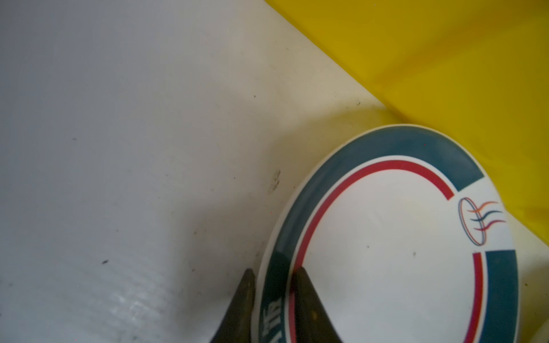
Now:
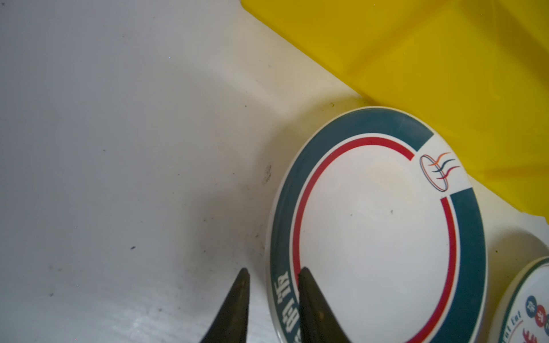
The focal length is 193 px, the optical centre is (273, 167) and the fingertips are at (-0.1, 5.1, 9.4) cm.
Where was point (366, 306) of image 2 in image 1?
out of view
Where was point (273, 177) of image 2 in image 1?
[281, 186]
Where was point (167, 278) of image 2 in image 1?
[146, 300]
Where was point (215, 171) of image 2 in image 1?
[212, 175]
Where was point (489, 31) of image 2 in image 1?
out of view
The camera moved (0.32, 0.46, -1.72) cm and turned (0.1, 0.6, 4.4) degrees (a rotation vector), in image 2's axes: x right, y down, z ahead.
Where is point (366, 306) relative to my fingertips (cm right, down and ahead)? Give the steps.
In image 1: out of view, so can't triangulate
Estimated depth ≈ 13.2 cm
Right of the camera ≈ 6.4 cm
Down from the camera ≈ 8.9 cm
From the fingertips = (right, down, depth) - fingertips = (6.4, 8.9, 13.2) - (-0.1, 5.1, 9.4) = (6.5, 3.8, 3.8) cm
Between the fingers? no
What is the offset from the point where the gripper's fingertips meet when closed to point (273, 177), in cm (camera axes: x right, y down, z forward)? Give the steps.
In image 1: (281, 186)
Lens distortion: small
Corrected for the turn = (281, 186) rotated by (-0.1, -0.6, -4.4) degrees = (280, 186)
Shift in y = 186 - 177 = 9 px, too small to triangulate
Estimated depth ≈ 12.7 cm
Right of the camera = (x - centre x) · depth / focal length = (273 - 273) · 12.7 / 193 = 0.0 cm
Down from the camera = (y - centre y) · depth / focal length = (177 - 167) · 12.7 / 193 = 0.7 cm
From the fingertips = (right, down, depth) - fingertips = (0.0, 0.7, 12.7) - (-0.1, 5.1, 9.4) = (0.1, -4.4, 3.3) cm
Between the fingers? no
